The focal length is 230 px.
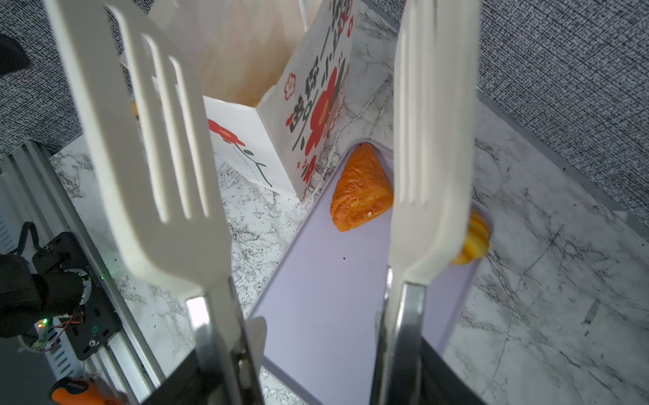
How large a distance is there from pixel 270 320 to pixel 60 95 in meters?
0.577

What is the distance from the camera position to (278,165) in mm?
237

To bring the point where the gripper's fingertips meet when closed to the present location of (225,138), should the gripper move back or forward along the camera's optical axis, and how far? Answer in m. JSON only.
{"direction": "forward", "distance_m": 0.137}

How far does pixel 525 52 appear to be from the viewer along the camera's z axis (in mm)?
369

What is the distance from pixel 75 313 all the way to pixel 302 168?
1.417ft

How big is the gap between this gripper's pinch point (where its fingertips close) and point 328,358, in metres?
0.307

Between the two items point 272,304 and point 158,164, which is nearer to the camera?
point 158,164

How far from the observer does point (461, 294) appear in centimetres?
35.0

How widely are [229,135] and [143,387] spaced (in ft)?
1.320

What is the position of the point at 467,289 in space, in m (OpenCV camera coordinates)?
(0.237, 0.138, 0.352)

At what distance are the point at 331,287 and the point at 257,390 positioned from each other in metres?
0.312

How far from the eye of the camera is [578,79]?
0.341 metres

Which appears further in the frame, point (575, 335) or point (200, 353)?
point (575, 335)

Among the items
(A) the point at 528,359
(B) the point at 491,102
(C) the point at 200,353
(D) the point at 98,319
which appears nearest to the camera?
(C) the point at 200,353

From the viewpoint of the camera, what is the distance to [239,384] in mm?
64

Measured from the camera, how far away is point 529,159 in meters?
0.399

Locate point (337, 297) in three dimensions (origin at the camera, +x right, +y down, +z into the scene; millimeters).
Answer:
(36, 154, 360)

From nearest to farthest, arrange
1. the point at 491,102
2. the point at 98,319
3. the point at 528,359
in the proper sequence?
the point at 528,359
the point at 98,319
the point at 491,102

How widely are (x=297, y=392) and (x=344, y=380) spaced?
0.229 ft

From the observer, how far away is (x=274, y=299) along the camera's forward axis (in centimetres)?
36.5

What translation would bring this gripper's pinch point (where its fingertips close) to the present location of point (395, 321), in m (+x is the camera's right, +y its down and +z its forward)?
(0.023, -0.017, -0.032)

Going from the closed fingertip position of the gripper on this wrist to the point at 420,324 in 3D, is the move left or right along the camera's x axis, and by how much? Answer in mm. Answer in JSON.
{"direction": "right", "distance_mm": 30}

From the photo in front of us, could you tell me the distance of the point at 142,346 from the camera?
0.363m

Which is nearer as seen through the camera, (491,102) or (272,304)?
(272,304)

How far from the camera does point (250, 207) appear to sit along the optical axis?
406 millimetres

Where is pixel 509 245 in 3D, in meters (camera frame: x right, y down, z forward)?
(0.316, 0.078, 0.368)
